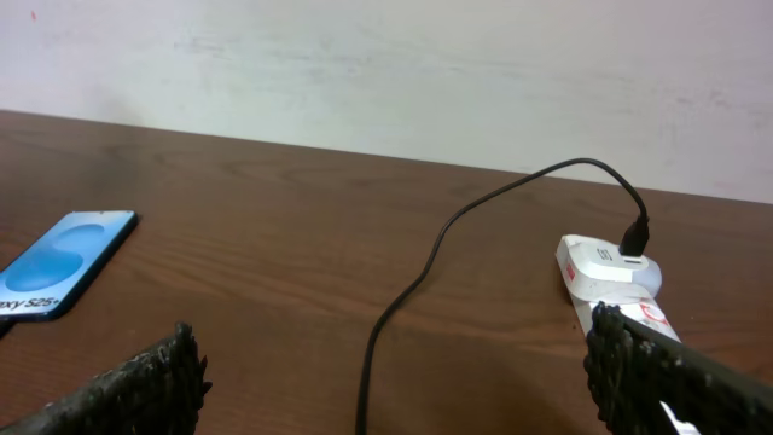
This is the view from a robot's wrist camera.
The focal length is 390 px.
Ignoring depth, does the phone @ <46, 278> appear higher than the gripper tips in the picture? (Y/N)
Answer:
Y.
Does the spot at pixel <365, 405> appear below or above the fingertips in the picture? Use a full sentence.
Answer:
The spot at pixel <365, 405> appears below the fingertips in the picture.
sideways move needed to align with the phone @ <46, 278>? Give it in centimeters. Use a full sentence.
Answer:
The lateral move that lines the hand up with the phone @ <46, 278> is 29.1cm to the left.
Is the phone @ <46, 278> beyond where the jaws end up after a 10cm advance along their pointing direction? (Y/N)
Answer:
Y
